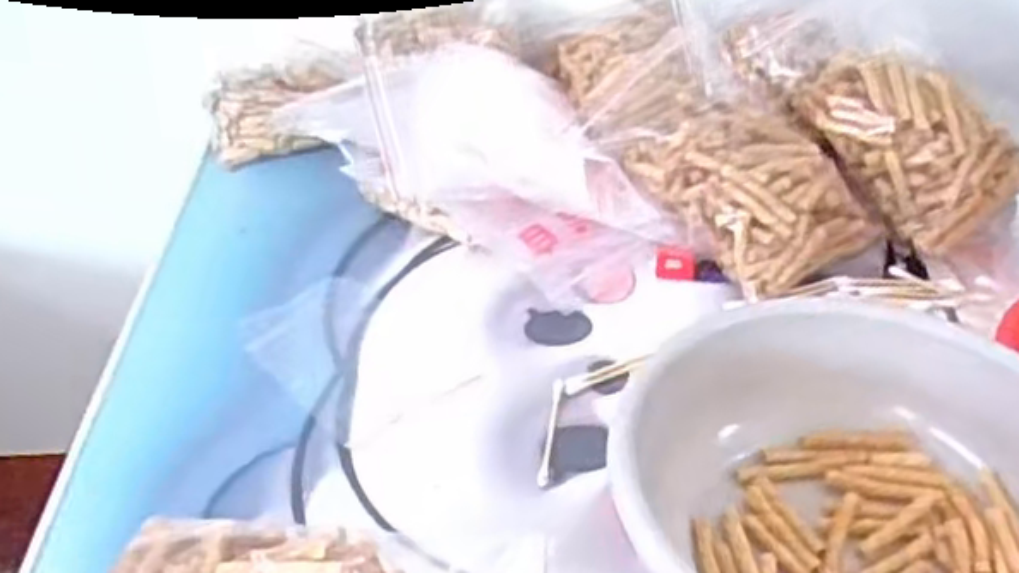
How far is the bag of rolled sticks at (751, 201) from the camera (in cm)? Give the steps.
Opposite edges: (621, 160), (882, 234)
Actual size ≈ 15.6 cm
Size in pixels = √((882 − 621)² + (234 − 160)²) = 271 px
Focal length ≈ 1080 px
Distance = focal length × actual size / size in pixels = 1080 × 15.6 / 271 = 62.2 cm
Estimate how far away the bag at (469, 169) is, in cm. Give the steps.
Opposite edges: (293, 103), (622, 297)
Actual size ≈ 23.6 cm
Size in pixels = √((622 − 293)² + (297 − 103)²) = 382 px
Distance = focal length × actual size / size in pixels = 1080 × 23.6 / 382 = 66.7 cm
